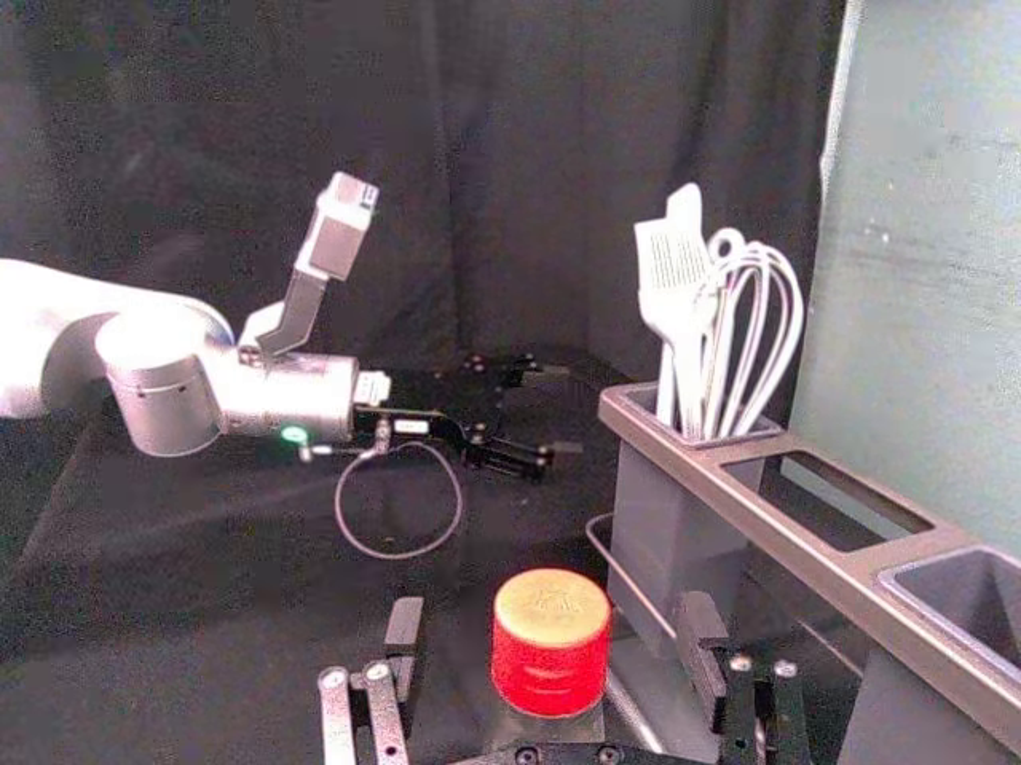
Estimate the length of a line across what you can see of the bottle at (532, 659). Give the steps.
Physical size ≈ 2.7 cm
Edge pixels: (492, 658), (606, 663)
Size in the image = √((606 − 492)² + (663 − 658)²) = 114 px
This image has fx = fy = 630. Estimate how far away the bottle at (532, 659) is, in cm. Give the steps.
Depth = focal length × physical size ÷ size in the image = 630 × 2.7 ÷ 114 = 14.9 cm
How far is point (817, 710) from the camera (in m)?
0.33
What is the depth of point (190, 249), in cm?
74.4
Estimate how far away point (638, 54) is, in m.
0.79
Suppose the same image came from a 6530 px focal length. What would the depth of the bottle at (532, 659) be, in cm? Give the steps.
Depth = focal length × physical size ÷ size in the image = 6530 × 2.7 ÷ 114 = 154.7 cm
